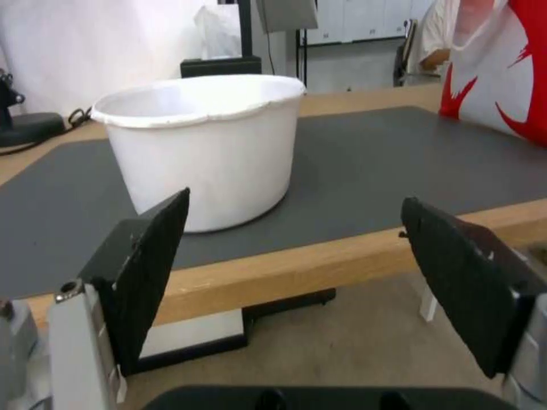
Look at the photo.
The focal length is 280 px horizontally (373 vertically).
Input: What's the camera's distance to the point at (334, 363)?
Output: Around 114.0 centimeters
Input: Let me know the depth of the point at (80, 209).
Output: Around 32.9 centimeters
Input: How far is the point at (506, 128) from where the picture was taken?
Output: Around 47.4 centimeters
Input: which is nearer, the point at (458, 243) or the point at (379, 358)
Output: The point at (458, 243)
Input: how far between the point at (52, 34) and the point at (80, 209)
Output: Around 59.1 centimeters
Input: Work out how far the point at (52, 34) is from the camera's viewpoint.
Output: Around 69.2 centimeters
